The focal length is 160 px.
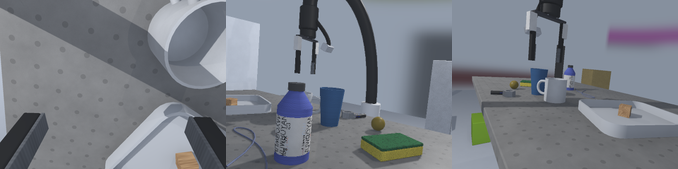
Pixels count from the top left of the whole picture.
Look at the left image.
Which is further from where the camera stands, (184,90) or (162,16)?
(184,90)

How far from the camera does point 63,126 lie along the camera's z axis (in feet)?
0.934

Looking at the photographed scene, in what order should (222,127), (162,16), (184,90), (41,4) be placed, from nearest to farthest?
(162,16) < (41,4) < (184,90) < (222,127)

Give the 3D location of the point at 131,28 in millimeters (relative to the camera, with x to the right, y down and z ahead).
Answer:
(25, -73, 209)

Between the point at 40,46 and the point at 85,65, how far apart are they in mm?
66

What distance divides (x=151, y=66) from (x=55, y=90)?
15.2 cm

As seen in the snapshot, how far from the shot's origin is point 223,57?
0.561ft

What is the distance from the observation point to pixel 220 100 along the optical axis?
0.848 feet

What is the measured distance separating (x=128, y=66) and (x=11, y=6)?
0.167m

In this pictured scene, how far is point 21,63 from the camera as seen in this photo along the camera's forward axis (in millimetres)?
231

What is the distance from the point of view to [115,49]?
0.221 m

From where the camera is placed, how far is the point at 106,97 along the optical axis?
0.842 feet

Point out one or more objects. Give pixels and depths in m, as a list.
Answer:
- tray (157, 141): 0.296 m
- mug (191, 41): 0.212 m
- block (186, 160): 0.291 m

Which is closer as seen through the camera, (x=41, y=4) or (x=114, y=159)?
(x=41, y=4)

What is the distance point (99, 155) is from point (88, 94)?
0.140m

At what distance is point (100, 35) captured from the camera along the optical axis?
0.213 metres

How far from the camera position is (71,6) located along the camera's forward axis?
197 millimetres

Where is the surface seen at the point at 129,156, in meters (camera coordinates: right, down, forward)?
(0.032, 0.142, 0.314)
